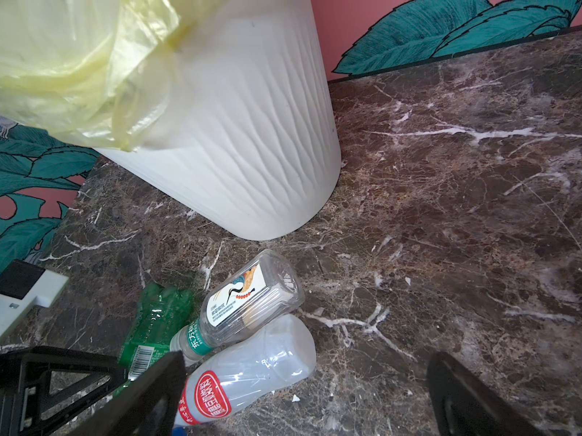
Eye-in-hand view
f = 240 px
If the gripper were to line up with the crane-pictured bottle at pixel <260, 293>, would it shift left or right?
left
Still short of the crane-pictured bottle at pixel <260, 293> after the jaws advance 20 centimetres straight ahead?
no
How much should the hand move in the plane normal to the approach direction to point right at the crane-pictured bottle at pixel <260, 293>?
left 4.1 centimetres; down 7.5 centimetres
